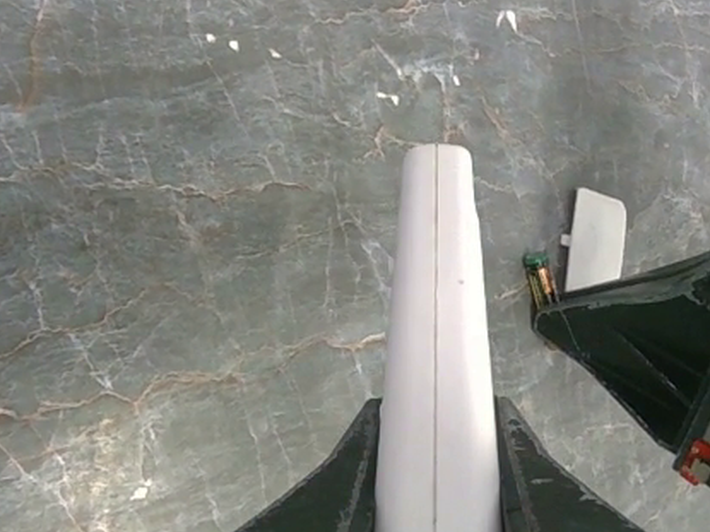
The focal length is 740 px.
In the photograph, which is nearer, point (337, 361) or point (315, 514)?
point (315, 514)

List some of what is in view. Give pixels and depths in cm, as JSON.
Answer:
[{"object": "white remote control", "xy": [437, 289], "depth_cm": 12.6}, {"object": "battery", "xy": [541, 274], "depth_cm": 30.3}]

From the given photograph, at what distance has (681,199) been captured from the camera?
37.4 centimetres

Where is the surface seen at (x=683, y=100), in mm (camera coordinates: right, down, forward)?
(172, -87, 374)

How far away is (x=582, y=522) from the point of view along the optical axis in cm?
8.2

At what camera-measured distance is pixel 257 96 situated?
9.23 inches

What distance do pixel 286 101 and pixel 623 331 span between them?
0.474 feet

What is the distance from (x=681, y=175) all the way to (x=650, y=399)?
0.523 feet

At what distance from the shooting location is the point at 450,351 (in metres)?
0.113

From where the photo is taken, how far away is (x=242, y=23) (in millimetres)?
232

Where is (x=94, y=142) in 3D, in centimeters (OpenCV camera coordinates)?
(-6.7, -3.2, 20.7)

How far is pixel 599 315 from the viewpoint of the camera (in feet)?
0.892

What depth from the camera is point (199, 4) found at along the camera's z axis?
0.224 meters

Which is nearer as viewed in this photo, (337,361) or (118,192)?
(118,192)

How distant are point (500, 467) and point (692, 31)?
1.156 feet

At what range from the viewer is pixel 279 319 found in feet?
0.780

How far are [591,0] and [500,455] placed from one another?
0.278 m

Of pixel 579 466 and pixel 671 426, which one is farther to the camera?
pixel 579 466
